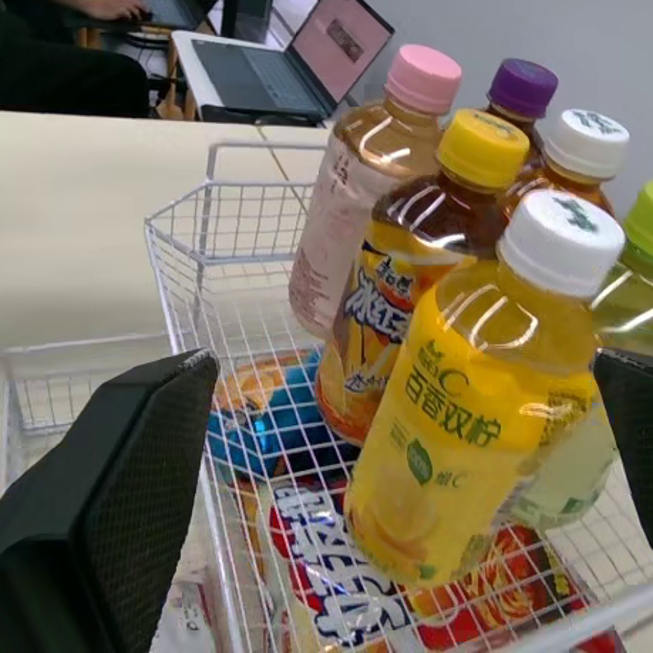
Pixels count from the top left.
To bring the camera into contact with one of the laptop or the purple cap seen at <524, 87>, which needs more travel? The laptop.
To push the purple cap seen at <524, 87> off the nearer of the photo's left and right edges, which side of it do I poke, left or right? Left.
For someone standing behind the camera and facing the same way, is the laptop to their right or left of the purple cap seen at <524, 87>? Left.
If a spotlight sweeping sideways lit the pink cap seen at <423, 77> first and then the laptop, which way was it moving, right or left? Left.
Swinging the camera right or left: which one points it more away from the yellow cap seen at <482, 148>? Left.
